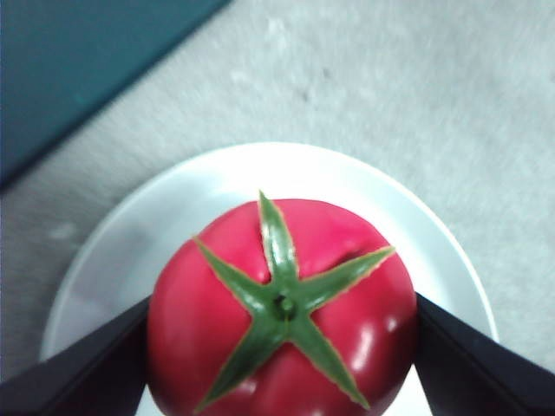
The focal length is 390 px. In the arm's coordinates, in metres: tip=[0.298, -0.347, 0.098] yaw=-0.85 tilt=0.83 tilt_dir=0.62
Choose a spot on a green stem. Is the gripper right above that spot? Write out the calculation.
Green stem: at (285, 304)
Going straight down, the gripper lands at: (287, 303)
Error right in the picture: about -0.003 m
Error up in the picture: about -0.007 m
Picture right, in the arm's axes = (cos(yaw), sin(yaw)) = (cos(-0.85), sin(-0.85)) = (0.660, -0.751)
Picture up, in the arm's axes = (-sin(yaw), cos(yaw)) = (0.751, 0.660)
Move = error right * picture right + error up * picture up = -0.003 * (0.660, -0.751) + (-0.007) * (0.751, 0.660) = (-0.007, -0.002) m
New position = tip + move = (0.298, -0.347) + (-0.007, -0.002) = (0.291, -0.349) m
Length of the move = sqrt((-0.007)^2 + (-0.002)^2) = 0.007 m
Lined up (within 0.02 m)? 0.007 < 0.02, so yes
